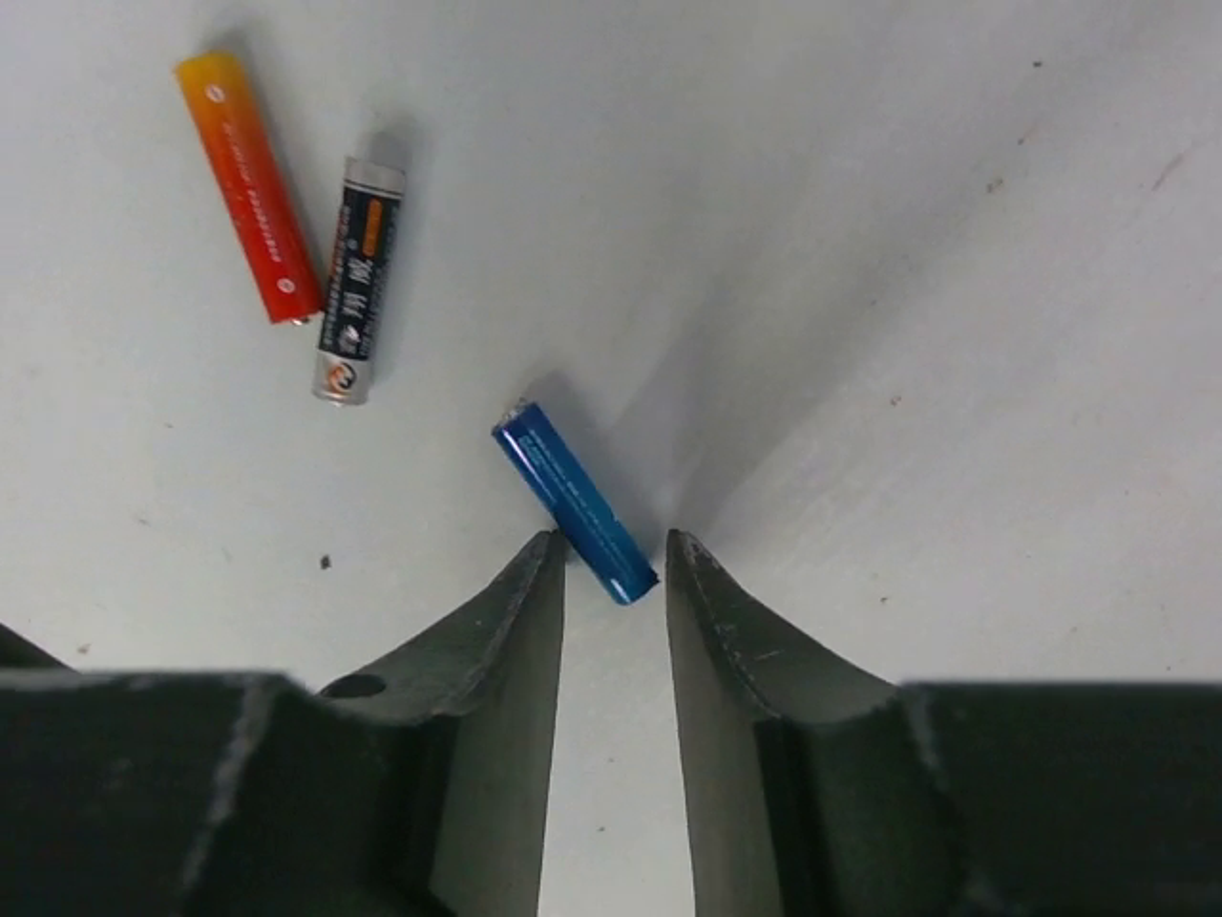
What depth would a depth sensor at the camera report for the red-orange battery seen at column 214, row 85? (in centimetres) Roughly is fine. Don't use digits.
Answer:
Twelve centimetres.
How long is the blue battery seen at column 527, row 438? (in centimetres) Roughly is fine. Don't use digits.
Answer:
Four centimetres.
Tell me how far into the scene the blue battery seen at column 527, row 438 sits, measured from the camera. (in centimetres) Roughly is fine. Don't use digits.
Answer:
Fourteen centimetres.
